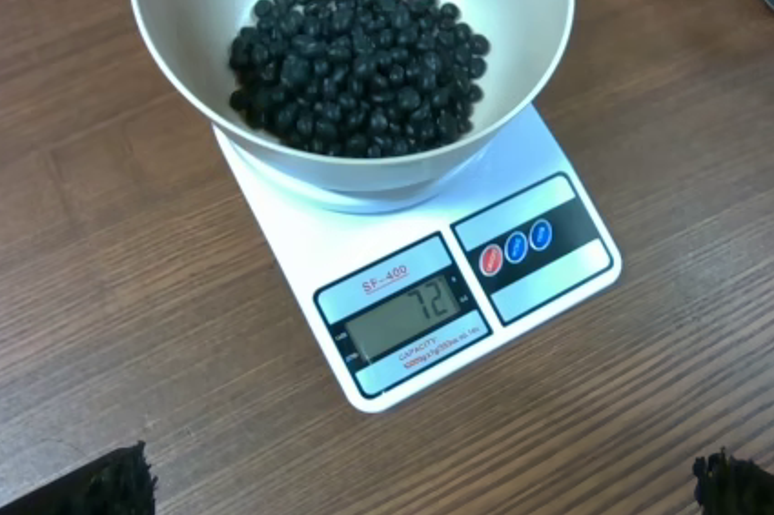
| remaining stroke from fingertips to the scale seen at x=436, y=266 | 18.3 centimetres |
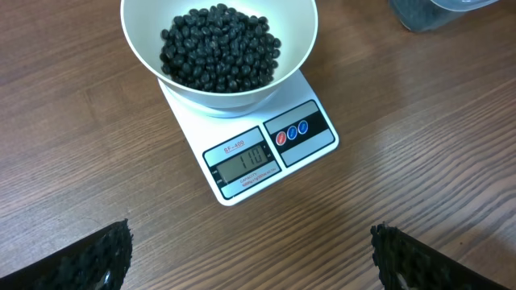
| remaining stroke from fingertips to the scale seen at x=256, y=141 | 18.3 centimetres |
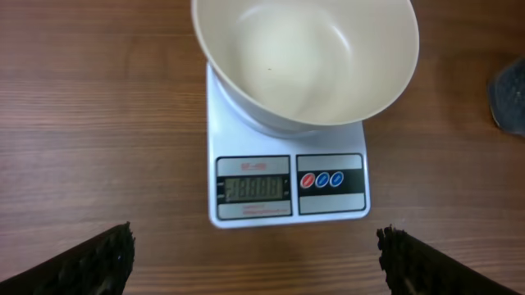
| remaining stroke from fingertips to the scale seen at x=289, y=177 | 13.6 centimetres |
